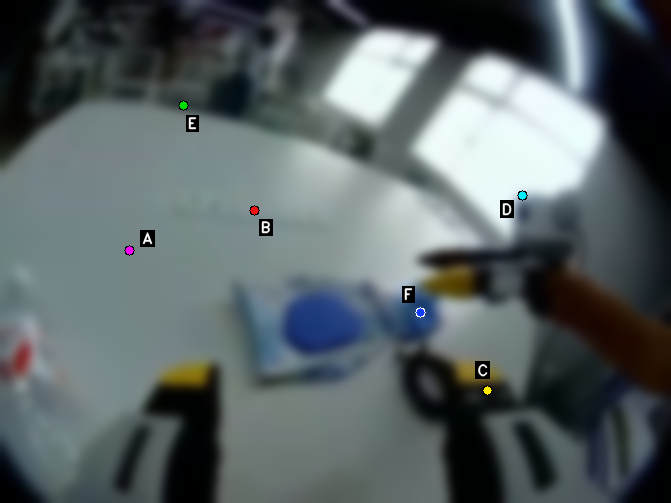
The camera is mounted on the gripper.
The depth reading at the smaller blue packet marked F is 0.386 metres.
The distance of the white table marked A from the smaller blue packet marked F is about 0.433 metres.
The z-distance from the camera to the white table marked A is 0.200 metres.
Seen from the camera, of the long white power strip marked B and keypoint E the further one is keypoint E.
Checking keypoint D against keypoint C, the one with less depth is keypoint C.
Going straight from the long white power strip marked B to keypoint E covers 2.644 metres.
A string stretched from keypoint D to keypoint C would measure 0.226 metres.
